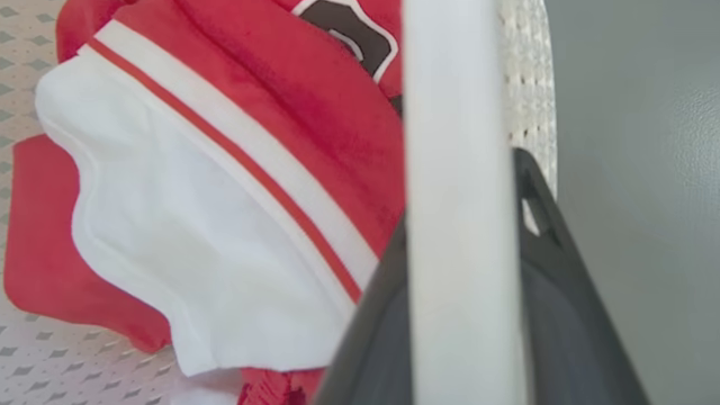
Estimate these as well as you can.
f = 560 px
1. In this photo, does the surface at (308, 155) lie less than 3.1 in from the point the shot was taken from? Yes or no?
No.
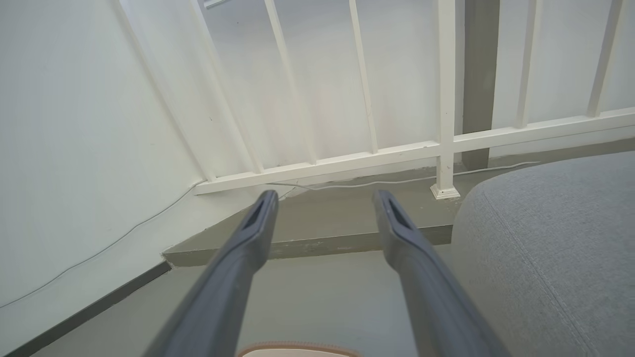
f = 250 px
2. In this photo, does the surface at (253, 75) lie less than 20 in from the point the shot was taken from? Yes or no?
No.
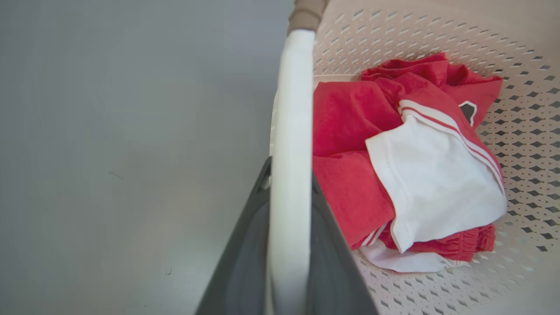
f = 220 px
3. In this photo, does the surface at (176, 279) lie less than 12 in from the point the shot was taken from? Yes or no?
Yes.
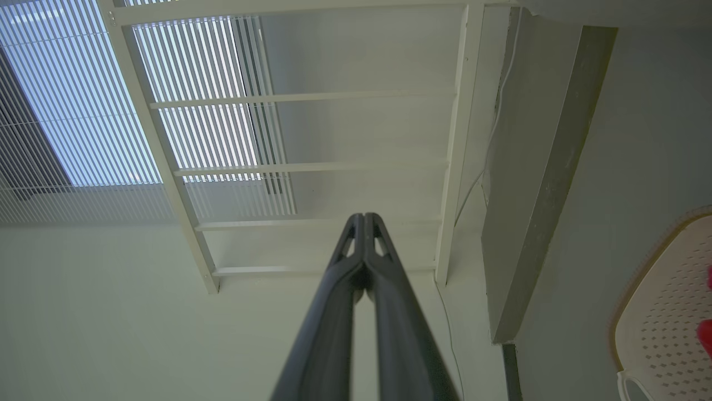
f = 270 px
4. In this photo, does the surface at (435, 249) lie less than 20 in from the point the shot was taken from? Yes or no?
No.
